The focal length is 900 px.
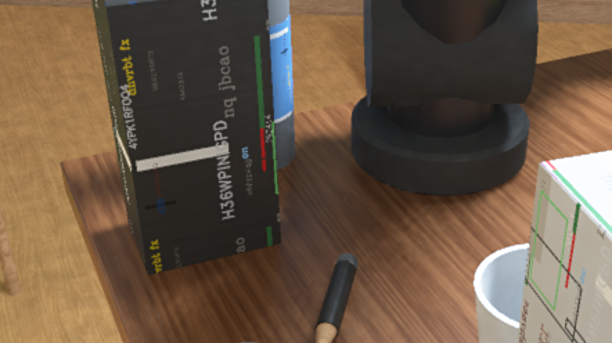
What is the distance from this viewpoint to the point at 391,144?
64.4 cm

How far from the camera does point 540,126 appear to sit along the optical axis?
2.413ft

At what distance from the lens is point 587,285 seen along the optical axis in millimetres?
301

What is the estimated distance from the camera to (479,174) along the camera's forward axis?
2.090 feet

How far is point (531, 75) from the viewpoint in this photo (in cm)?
61.4

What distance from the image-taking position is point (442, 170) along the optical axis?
0.632 meters

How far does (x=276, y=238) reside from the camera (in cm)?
59.9

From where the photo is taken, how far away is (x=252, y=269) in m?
0.580
